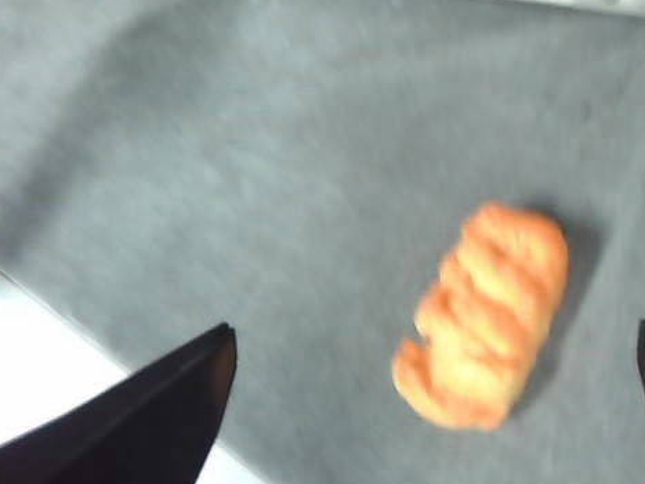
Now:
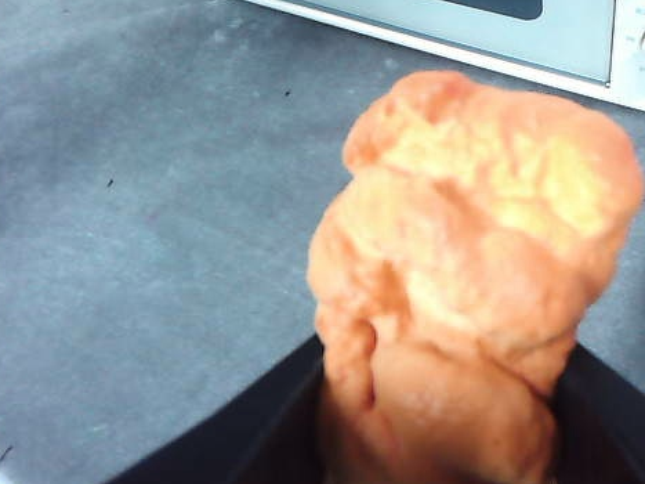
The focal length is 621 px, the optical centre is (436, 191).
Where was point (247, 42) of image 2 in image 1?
[278, 0]
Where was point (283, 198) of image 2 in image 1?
[311, 129]
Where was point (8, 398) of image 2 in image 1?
[115, 305]
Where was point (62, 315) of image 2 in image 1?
[150, 239]
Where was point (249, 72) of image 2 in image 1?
[280, 25]
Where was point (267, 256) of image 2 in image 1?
[299, 178]
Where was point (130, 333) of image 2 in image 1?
[200, 248]
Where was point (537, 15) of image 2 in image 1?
out of view
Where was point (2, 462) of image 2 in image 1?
[112, 353]
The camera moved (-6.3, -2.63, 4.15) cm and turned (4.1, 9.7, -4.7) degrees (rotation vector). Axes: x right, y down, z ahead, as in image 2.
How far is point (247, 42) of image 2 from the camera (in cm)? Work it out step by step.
In image 1: (278, 0)
Lens distortion: small
Without the rotation = (278, 0) rotated by (-4.1, -9.7, 4.7) degrees = (180, 21)
Parallax in x = 180 - 247 = -67 px
Pixels from centre = 180 - 436 = -256 px
Depth = (focal length * move right - pixels from centre * move ahead) / parallax = (621 * (-6.3) - (-256) * 4.15) / (-67) = (-3912.3 - (-1062.4)) / (-67) = -2849.9 / (-67) = 42.5 cm
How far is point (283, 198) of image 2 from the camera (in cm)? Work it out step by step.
In image 1: (311, 129)
Lens distortion: small
Without the rotation = (311, 129) rotated by (-4.1, -9.7, 4.7) degrees = (202, 157)
Parallax in x = 202 - 283 = -81 px
Pixels from centre = 202 - 436 = -234 px
Depth = (focal length * move right - pixels from centre * move ahead) / parallax = (621 * (-6.3) - (-234) * 4.15) / (-81) = (-3912.3 - (-971.1)) / (-81) = -2941.2 / (-81) = 36.3 cm
